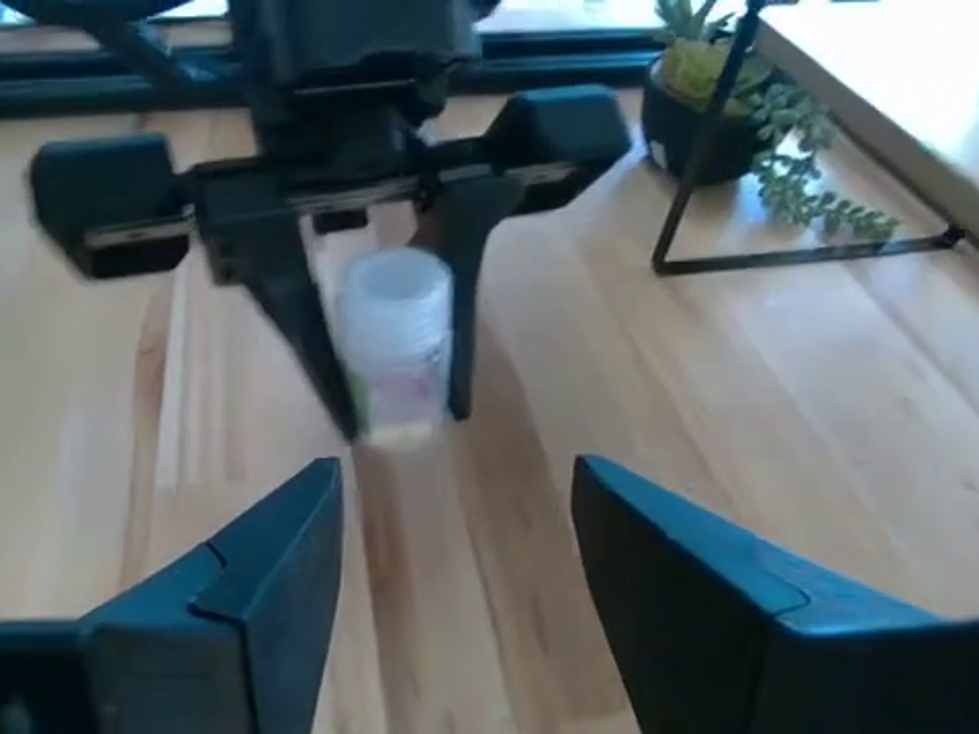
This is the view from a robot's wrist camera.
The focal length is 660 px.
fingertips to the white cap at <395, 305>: 81 millimetres
